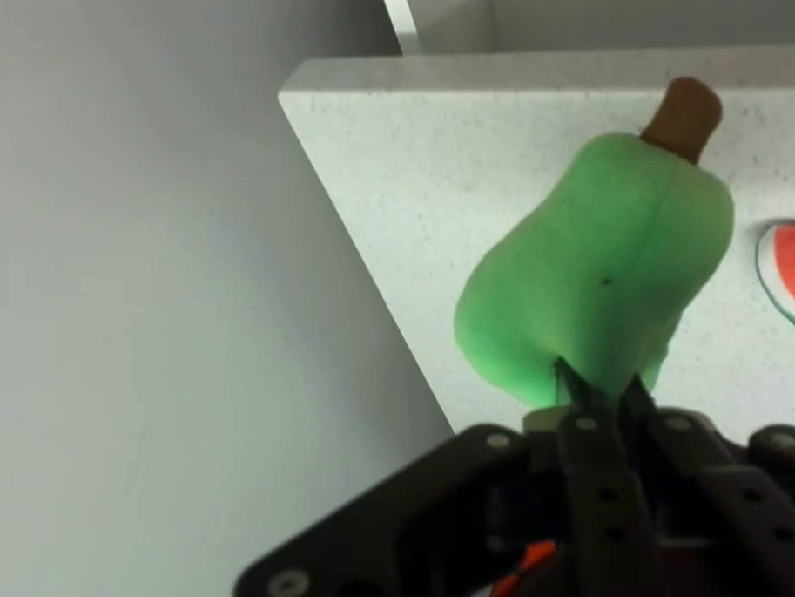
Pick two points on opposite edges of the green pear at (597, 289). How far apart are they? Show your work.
Actual size ≈ 7.4 cm
Edge pixels: (505, 392), (705, 171)
Size in the image = √((705 - 505)² + (392 - 171)²) = 298 px
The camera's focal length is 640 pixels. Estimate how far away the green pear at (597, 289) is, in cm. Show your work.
Depth = focal length · actual size / size in the image = 640 · 7.4 / 298 = 15.9 cm
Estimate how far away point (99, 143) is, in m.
0.308
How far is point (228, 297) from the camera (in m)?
0.401
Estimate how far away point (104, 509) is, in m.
0.350
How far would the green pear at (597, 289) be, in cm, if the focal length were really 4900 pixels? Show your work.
Depth = focal length · actual size / size in the image = 4900 · 7.4 / 298 = 121.7 cm
